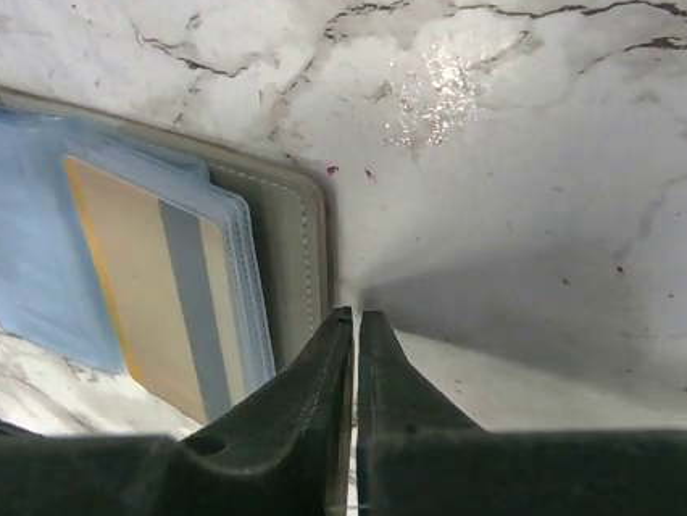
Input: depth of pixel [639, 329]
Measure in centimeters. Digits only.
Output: 12.0
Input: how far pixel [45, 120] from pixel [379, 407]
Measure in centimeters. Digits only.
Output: 13.0
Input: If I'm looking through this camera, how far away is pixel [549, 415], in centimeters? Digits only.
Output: 14.5
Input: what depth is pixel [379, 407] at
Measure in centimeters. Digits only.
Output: 8.9
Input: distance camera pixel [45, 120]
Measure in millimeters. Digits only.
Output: 170
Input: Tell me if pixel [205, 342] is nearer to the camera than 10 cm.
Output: No.
